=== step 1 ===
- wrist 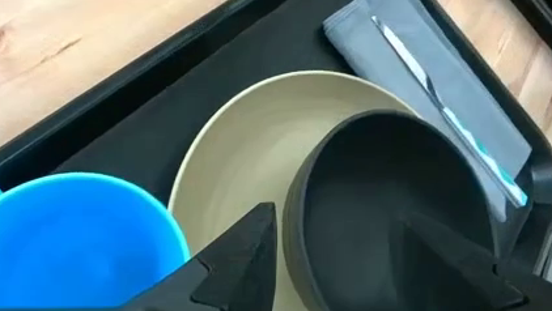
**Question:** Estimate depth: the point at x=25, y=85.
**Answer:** 273mm

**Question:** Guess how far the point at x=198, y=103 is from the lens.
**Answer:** 315mm

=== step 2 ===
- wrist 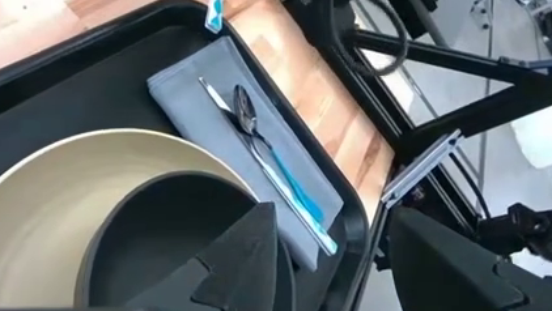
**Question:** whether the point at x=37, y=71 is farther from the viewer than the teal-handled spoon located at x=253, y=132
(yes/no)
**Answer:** no

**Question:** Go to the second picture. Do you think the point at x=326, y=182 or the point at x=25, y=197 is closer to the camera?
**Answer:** the point at x=25, y=197

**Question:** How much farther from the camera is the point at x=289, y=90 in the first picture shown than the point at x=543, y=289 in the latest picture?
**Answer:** 256mm

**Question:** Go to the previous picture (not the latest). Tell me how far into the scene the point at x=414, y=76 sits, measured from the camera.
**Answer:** 400mm

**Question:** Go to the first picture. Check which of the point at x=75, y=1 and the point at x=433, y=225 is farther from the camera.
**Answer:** the point at x=75, y=1

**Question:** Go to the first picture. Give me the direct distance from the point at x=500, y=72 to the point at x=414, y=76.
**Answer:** 160mm

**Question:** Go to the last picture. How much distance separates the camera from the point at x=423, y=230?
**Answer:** 87mm

